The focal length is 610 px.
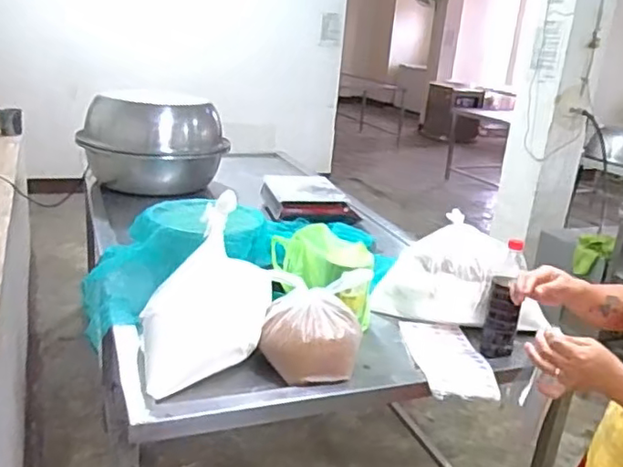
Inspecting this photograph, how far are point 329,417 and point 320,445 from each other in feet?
0.48

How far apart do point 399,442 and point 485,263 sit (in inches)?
45.88

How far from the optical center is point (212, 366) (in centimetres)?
120.2

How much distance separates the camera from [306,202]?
2171mm

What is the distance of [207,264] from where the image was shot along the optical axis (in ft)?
4.09

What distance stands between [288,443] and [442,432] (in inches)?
23.75

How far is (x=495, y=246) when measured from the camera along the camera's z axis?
1410 millimetres

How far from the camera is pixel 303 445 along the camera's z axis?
2272mm

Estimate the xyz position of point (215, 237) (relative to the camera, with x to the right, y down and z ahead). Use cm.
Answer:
(-19.9, 0.9, 126.2)

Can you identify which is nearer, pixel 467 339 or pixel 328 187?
pixel 467 339

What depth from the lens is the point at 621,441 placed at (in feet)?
3.54

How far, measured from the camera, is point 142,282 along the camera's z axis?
1.56 meters

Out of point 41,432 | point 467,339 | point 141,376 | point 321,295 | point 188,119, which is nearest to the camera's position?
point 141,376

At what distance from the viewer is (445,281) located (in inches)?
57.72

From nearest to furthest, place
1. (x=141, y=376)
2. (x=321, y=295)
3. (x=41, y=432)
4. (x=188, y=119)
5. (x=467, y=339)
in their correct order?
(x=141, y=376)
(x=321, y=295)
(x=467, y=339)
(x=41, y=432)
(x=188, y=119)

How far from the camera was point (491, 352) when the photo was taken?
1.42 metres

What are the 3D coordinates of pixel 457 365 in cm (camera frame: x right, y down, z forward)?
(31.6, 28.6, 131.7)

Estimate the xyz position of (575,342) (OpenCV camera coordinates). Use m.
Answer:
(0.389, 0.161, 0.897)

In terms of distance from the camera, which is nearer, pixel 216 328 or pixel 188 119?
pixel 216 328

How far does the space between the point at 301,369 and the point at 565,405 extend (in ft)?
2.28

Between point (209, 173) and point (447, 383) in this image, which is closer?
point (447, 383)

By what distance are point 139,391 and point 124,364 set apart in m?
0.10

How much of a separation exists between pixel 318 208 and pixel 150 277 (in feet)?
2.40
